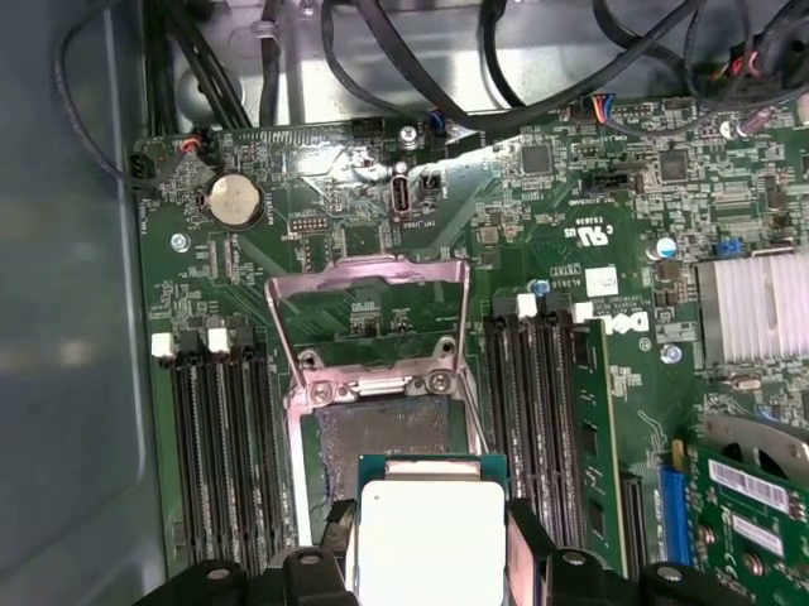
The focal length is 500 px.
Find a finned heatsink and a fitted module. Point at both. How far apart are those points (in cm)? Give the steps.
Finned heatsink: pixel (751, 308), depth ≈ 19.7 cm
Fitted module: pixel (589, 429), depth ≈ 18.8 cm
Offset in the image plane ≈ 8.2 cm
Depth offset = 19.7 − 18.8 = 0.9 cm
Straight-line distance = √(offset in the image plane² + depth offset²) = √(8.2² + 0.9²) = 8.2 cm
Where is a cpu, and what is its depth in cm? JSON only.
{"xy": [430, 537], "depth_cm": 14.7}
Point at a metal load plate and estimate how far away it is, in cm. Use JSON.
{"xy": [367, 308], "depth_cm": 20.3}
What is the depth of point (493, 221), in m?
0.204
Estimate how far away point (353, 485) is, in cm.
19.8
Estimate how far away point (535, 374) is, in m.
0.201
